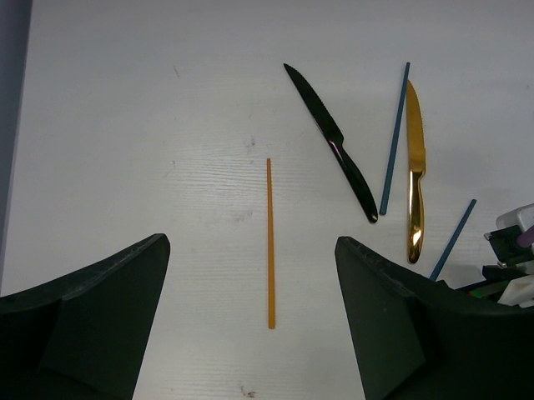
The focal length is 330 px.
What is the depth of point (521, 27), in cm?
39.3
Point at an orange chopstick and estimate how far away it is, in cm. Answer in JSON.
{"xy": [269, 181], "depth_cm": 37.3}
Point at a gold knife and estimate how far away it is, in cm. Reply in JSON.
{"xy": [414, 121], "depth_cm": 37.8}
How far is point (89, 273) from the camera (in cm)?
9.6
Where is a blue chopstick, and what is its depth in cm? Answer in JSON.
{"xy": [406, 70], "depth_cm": 38.8}
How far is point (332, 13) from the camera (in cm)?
40.5
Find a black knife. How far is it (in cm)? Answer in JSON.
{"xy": [323, 118], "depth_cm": 38.0}
